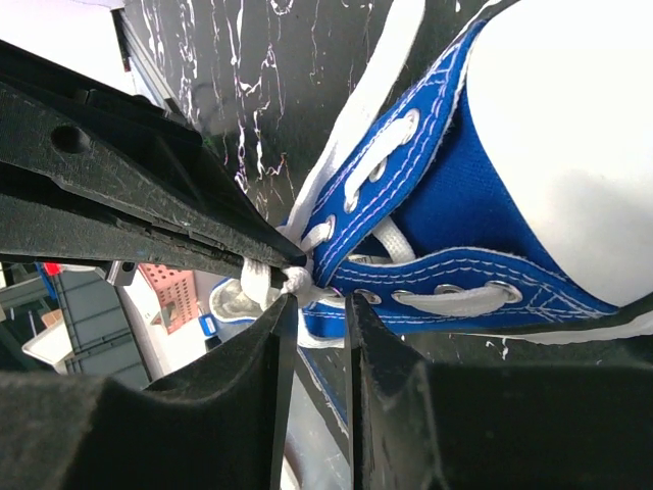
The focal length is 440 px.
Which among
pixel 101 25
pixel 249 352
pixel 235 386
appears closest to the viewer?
pixel 235 386

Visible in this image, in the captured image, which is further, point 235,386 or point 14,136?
point 14,136

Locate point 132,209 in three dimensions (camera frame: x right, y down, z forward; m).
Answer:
(-0.062, -0.011, 0.142)

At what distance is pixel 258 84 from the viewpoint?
300mm

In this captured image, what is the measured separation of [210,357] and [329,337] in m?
0.11

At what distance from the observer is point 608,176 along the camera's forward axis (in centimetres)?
7.8

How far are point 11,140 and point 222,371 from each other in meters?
0.10

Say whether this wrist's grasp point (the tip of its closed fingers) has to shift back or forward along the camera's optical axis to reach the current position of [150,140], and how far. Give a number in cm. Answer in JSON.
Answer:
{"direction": "forward", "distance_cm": 2.3}

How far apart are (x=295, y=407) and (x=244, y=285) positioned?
1.322 feet

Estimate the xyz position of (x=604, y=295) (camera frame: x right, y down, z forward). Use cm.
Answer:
(6.0, 1.1, 9.2)

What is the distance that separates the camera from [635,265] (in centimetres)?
8.3

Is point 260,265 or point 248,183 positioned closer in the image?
point 260,265

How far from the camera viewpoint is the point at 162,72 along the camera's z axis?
1.758 ft

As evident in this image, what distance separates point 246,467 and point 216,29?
332mm

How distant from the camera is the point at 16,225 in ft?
0.45

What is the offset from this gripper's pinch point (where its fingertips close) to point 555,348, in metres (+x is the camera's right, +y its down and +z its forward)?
(0.083, 0.017, 0.003)

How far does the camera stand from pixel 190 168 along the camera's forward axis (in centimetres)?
17.7

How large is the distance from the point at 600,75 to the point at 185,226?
117 mm

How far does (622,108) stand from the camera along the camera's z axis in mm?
73

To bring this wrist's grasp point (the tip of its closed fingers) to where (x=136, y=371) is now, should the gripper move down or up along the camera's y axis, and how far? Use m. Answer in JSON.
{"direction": "down", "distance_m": 0.640}

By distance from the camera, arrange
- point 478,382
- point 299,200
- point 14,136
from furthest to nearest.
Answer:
point 299,200
point 14,136
point 478,382

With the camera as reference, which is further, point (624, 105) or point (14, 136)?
point (14, 136)

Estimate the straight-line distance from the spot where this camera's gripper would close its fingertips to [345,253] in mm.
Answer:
21

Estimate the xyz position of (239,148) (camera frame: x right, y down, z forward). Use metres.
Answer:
(-0.074, -0.082, 0.380)

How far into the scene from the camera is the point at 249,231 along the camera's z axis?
0.15m

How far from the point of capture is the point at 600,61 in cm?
7.4

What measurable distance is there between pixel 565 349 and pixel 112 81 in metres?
0.77
